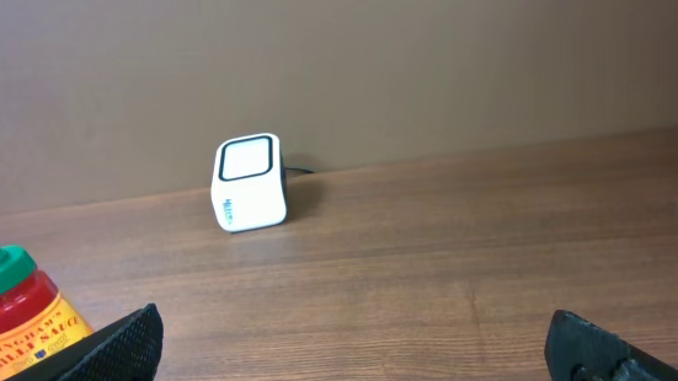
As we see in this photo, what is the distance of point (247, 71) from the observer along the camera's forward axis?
1.904 feet

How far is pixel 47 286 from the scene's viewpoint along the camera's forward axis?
23.8 centimetres

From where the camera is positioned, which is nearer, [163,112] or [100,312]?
[100,312]

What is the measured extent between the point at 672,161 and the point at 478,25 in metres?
0.305

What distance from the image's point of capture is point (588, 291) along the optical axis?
32.6cm

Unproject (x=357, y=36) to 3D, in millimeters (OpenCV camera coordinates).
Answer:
(26, -213, 545)

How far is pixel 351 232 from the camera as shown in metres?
0.476

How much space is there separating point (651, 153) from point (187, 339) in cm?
60.5

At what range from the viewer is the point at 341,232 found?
1.573 ft

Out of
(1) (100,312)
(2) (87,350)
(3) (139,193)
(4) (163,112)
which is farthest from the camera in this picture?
(3) (139,193)

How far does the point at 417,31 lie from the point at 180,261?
427 millimetres

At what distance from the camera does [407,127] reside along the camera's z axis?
1.979 feet

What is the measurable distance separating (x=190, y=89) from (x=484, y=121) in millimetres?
442

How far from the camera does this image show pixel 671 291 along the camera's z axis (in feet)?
1.018

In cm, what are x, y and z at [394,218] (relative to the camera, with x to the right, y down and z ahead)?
(6.8, 3.4, 48.7)

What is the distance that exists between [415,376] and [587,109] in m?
0.490

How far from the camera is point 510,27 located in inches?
20.64

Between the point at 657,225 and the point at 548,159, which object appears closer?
the point at 657,225

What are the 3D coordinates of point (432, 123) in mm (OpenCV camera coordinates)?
(142, -102, 597)

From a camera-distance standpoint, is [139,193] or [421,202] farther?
[139,193]

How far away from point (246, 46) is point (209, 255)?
292 millimetres

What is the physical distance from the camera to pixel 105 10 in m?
0.552

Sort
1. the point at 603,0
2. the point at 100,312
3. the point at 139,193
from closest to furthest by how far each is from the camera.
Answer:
the point at 100,312 < the point at 603,0 < the point at 139,193
